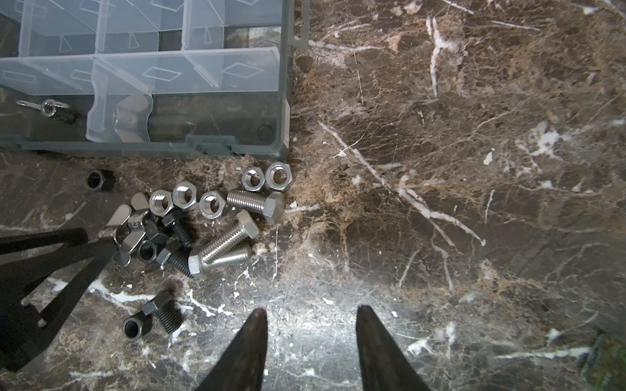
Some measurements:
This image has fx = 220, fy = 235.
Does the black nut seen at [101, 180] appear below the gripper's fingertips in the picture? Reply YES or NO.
NO.

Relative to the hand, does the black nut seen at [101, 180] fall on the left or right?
In the photo, the black nut seen at [101, 180] is found to the left of the gripper.

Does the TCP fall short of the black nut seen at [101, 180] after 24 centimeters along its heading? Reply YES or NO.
NO

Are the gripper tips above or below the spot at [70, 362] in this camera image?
In the camera image, the gripper tips are above the spot at [70, 362].

